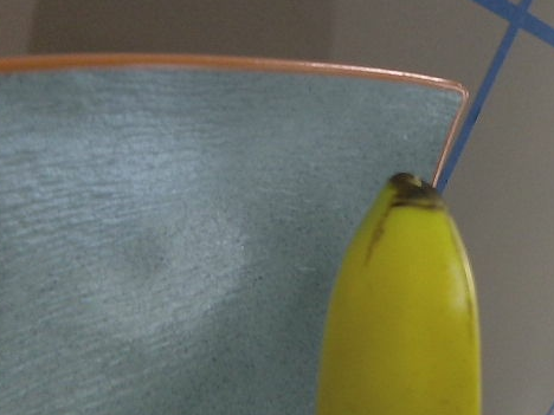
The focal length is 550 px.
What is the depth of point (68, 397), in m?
0.207
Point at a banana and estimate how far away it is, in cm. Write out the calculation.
Pixel: (401, 373)
Edge pixels: (328, 309), (476, 309)
Size in the image = 476 - 328 = 148 px
Actual size ~ 3.6 cm
Distance from the camera = focal length * actual size / size in the image = 550 * 3.6 / 148 = 13.4 cm
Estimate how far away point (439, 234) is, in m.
0.128
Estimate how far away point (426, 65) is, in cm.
31.1
